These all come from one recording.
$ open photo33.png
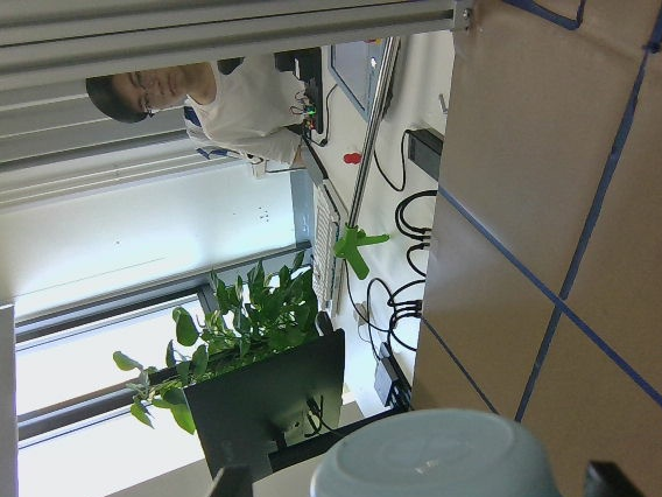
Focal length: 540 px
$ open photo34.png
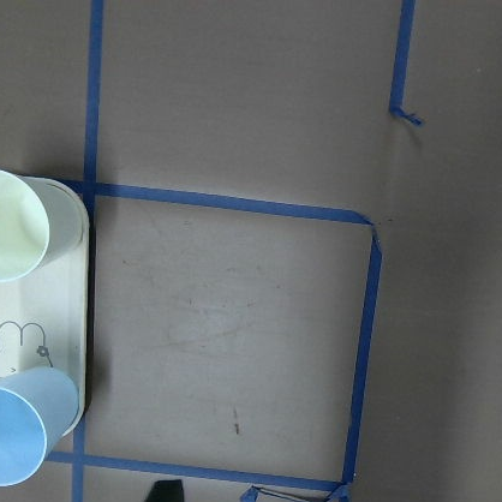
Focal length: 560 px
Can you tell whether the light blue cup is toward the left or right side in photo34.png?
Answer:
left
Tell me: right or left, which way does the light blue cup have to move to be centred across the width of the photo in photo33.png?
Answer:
left
